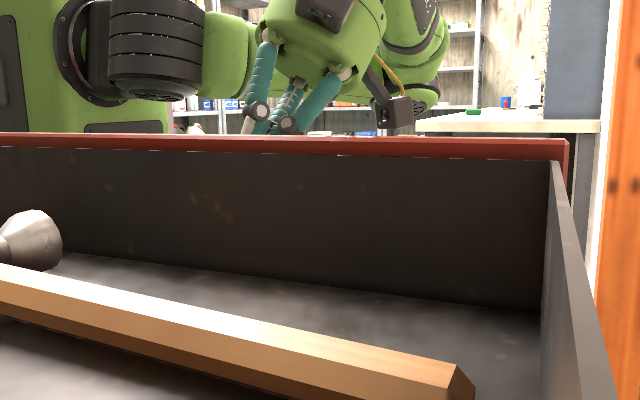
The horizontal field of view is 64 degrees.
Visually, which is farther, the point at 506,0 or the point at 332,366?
the point at 506,0

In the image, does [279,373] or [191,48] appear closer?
[279,373]

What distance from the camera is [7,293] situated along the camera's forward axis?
0.219m

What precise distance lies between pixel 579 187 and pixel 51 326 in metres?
1.987

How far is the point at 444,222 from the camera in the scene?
247mm

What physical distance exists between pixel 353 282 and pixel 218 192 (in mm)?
93

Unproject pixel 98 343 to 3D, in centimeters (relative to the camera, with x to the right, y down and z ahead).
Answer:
(-8.7, 5.6, 20.2)

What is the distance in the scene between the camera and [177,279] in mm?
293

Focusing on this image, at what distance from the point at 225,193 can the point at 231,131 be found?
5128mm

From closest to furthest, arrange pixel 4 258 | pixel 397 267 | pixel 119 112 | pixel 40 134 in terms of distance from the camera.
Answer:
pixel 397 267 → pixel 4 258 → pixel 40 134 → pixel 119 112

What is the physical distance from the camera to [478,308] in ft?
0.803

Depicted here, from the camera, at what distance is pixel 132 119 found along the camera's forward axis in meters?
0.611

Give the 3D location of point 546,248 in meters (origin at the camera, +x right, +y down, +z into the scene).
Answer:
(0.091, 0.020, 0.208)

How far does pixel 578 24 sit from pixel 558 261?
202.4 cm

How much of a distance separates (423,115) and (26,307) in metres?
5.416

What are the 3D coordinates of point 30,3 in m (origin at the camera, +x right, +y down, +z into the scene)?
(-0.293, -0.199, 0.519)

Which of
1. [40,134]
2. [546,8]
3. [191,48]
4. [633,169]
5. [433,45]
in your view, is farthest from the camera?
[546,8]

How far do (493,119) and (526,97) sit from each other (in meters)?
2.626

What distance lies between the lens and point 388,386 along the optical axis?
5.89 inches

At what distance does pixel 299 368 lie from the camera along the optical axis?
6.33 inches

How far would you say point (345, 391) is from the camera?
6.01 inches

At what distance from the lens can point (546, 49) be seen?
1885mm
